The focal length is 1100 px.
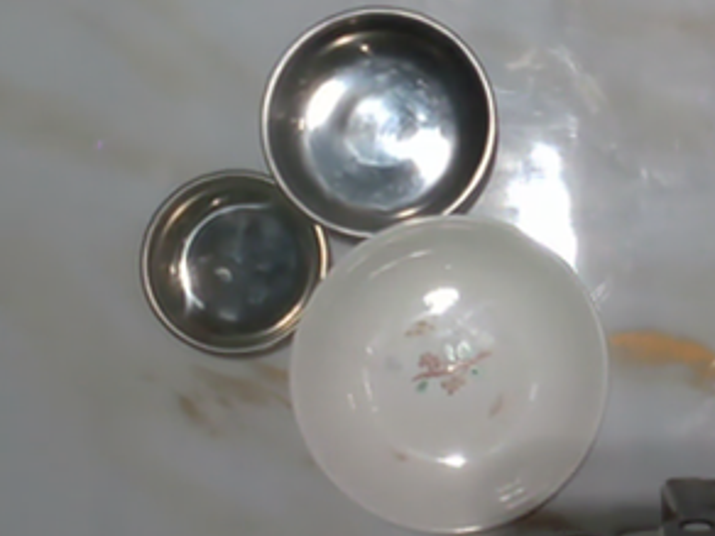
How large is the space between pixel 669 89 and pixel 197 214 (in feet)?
0.544

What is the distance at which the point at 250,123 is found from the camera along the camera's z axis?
0.389m

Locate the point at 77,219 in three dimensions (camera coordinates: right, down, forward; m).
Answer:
(-0.094, -0.017, 0.394)

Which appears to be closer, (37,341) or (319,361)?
(319,361)

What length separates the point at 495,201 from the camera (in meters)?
0.376

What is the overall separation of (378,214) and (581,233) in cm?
6.9

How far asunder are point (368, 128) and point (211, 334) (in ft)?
0.284

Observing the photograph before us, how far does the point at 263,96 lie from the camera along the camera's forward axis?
380 millimetres

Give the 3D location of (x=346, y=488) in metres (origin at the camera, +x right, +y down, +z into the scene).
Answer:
(-0.003, 0.071, 0.362)

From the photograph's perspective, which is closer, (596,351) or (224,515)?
(596,351)

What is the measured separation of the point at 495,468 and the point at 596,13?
0.522 ft

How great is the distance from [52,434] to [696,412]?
216mm

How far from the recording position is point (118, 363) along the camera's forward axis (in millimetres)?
389

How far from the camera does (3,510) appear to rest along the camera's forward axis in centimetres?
39.1

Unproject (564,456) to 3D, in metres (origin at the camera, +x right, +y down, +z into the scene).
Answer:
(0.068, 0.062, 0.360)

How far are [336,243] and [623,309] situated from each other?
0.100 metres

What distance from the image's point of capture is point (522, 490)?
1.184 feet

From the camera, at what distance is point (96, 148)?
15.57 inches

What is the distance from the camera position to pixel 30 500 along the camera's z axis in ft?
1.278

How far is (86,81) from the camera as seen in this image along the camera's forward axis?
39.8 cm
